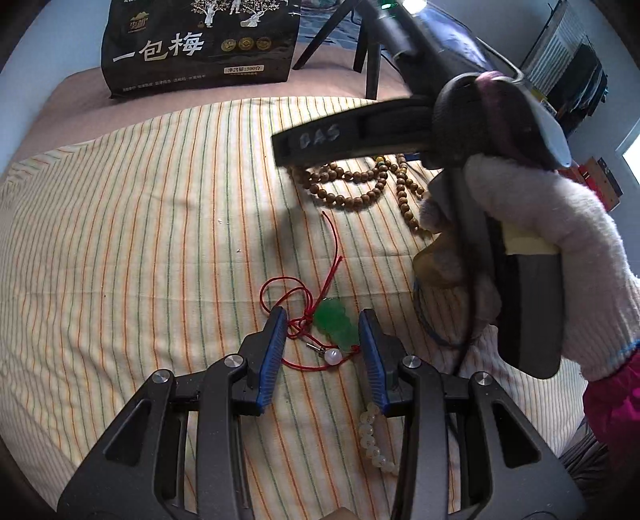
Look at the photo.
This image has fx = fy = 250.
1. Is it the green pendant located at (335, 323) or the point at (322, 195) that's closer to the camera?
green pendant located at (335, 323)
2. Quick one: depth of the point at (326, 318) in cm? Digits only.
12.8
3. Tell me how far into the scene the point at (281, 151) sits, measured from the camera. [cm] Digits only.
11.9
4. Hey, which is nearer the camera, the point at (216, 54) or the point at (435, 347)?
point at (435, 347)
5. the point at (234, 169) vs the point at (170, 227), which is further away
point at (234, 169)
